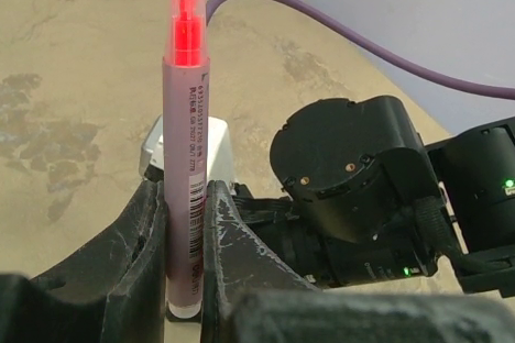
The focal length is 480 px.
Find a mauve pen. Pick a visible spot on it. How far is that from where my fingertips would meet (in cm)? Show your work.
Where the fingertips would meet: pixel (190, 189), depth ~ 14.8 cm
Mauve pen: pixel (186, 119), depth ~ 11.1 cm
Forward = object depth - fingertip depth = 11.1 - 14.8 = -3.7 cm
Right of the fingertips ~ 0.1 cm
Down from the fingertips ~ -2.2 cm
Straight-line distance = sqrt(forward**2 + right**2 + down**2) = sqrt((-3.7)**2 + 0.1**2 + (-2.2)**2) = 4.3 cm
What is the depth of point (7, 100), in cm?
46.4
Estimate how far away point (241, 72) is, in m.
0.63
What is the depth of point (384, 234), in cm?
25.1
